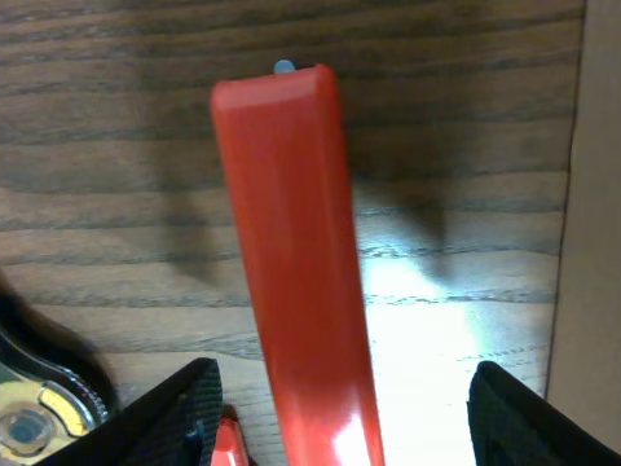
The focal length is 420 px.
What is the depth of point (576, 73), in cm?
9.6
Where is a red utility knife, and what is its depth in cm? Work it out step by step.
Location: (278, 123)
Opposite edges: (249, 279), (357, 264)
Apparent size = sqrt((357 - 249)^2 + (279 - 264)^2) = 109 px
Actual size ≈ 1.9 cm
Depth = focal length * actual size / apparent size = 420 * 1.9 / 109 = 7.3 cm
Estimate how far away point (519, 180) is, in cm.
10.4
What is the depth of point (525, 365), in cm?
12.3
